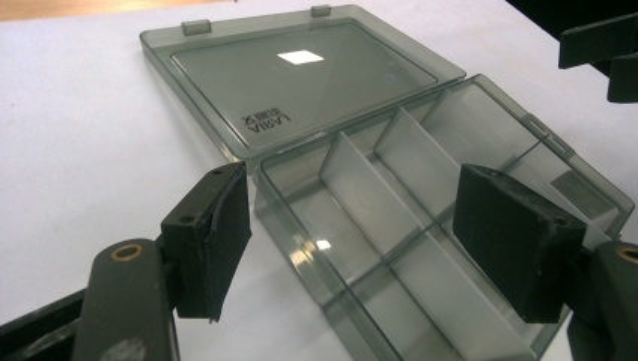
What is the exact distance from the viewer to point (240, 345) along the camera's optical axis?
0.139 metres

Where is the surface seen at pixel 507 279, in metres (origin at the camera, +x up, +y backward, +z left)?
(-0.021, -0.070, -0.041)

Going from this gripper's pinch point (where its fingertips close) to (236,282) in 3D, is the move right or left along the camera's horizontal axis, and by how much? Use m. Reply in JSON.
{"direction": "left", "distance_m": 0.048}

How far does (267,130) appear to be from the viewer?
8.24 inches

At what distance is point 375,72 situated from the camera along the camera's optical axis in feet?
0.913

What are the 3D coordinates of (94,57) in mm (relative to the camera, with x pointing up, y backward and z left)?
(78, -205, 142)

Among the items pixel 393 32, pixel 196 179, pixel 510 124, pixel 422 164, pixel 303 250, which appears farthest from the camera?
pixel 393 32

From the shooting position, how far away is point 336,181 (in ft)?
0.612

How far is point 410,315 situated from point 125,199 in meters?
0.154

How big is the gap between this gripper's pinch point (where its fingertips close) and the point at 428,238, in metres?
0.058

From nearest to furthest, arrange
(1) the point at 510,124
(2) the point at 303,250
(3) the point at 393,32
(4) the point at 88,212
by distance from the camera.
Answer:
(2) the point at 303,250 < (4) the point at 88,212 < (1) the point at 510,124 < (3) the point at 393,32

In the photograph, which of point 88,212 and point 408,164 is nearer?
point 88,212

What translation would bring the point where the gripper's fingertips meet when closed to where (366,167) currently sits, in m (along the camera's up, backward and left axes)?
(0.008, -0.051, -0.014)

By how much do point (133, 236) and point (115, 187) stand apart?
0.030m

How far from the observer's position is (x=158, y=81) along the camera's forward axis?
0.208m

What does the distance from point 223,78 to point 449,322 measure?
0.201 metres

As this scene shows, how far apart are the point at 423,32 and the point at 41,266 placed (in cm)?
36.5

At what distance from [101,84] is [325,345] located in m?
0.194

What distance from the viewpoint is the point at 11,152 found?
0.520ft

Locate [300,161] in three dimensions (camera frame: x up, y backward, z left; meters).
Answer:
(0.011, -0.189, 0.011)

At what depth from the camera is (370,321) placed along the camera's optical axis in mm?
117

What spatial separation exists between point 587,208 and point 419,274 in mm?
147

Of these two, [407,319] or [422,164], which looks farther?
[422,164]

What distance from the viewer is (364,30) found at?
31.3 centimetres

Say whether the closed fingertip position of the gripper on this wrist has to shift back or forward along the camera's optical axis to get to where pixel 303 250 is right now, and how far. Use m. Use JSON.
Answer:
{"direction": "forward", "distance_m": 0.020}

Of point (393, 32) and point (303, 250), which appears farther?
point (393, 32)

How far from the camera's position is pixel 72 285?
135mm
